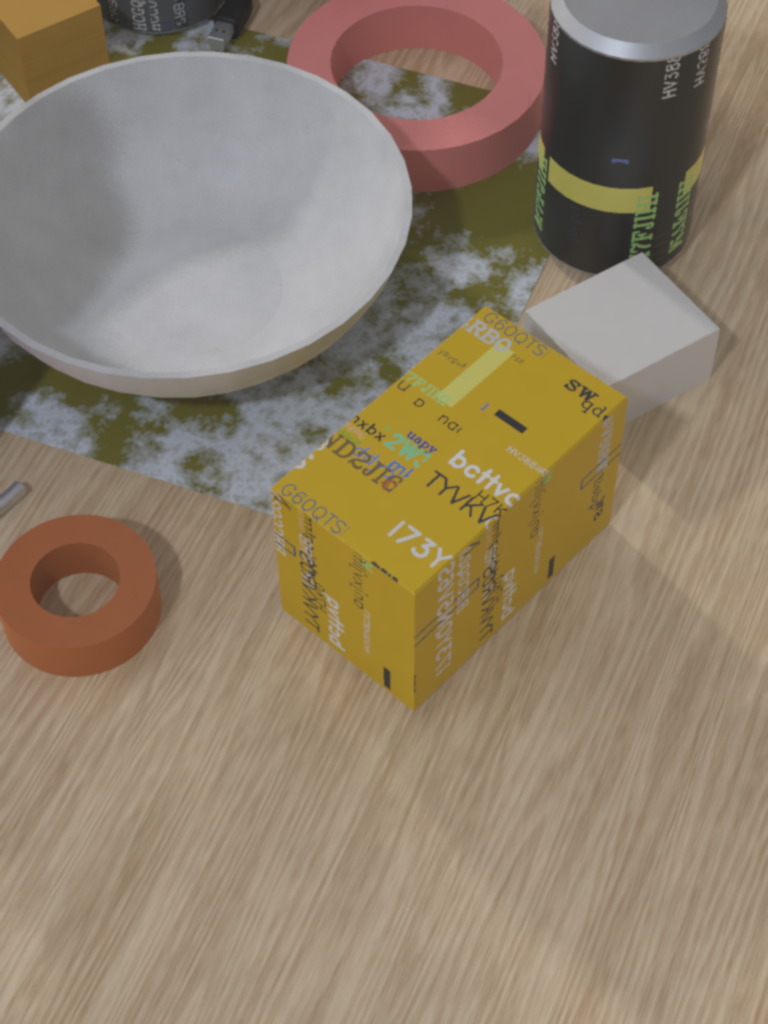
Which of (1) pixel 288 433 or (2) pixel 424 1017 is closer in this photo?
(2) pixel 424 1017

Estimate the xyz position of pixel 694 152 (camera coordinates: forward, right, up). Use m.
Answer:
(0.729, 0.121, 0.140)

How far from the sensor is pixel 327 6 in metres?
0.842

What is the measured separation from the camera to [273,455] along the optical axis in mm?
720

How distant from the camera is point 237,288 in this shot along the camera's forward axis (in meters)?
0.767

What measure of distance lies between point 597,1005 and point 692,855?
0.062 m

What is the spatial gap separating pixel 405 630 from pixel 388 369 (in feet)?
0.532

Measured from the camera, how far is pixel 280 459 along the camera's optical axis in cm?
71.9

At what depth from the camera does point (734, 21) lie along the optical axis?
0.871 m

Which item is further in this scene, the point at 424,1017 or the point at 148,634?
the point at 148,634

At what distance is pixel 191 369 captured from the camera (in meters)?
0.739

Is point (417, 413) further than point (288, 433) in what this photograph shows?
No

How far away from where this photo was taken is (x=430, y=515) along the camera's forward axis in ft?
2.005

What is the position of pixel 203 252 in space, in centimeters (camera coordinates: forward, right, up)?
(77.9, -7.5, 10.8)

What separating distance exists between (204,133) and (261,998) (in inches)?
14.79

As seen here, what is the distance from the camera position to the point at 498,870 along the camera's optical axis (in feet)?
2.022

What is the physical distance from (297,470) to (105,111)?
0.238 metres
